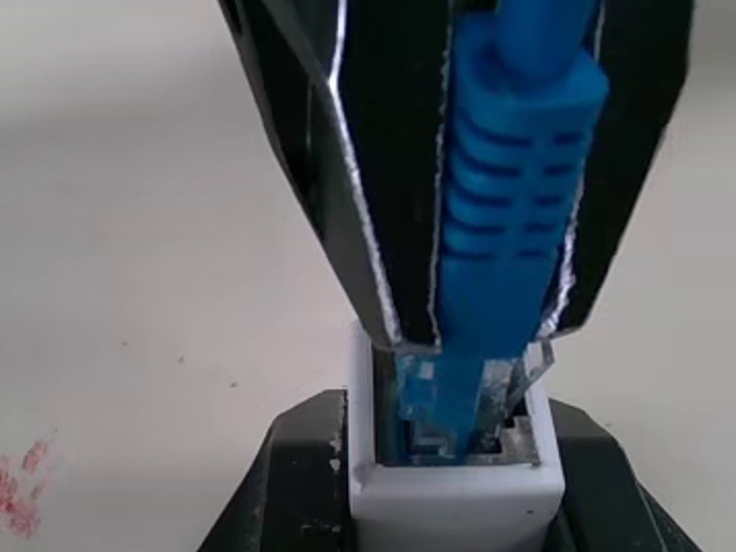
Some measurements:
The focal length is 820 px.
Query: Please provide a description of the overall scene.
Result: Black gripper fingers hold a blue cable with a clear plastic connector at the opening of a white, box-shaped socket. The socket sits between two black supports or jaws. The background is a plain, pale surface with a few dark specks and some red smudges at the lower left.
Query: What is the depth value of the spot at pixel (64, 394)? Round it.
Result: 4 inches
Query: Need the closer of the spot at pixel (526, 435) and the spot at pixel (242, 377) to the camera.
Result: The spot at pixel (526, 435)
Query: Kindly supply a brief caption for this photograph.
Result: Gripper holding a blue cable at a white socket
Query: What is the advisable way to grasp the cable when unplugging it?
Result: By its connector, with the latch pressed.
Query: How far does the camera sit from the white coupler at (446, 540)? Round it.
Result: 3 inches
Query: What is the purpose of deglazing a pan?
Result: To loosen browned bits for a sauce.
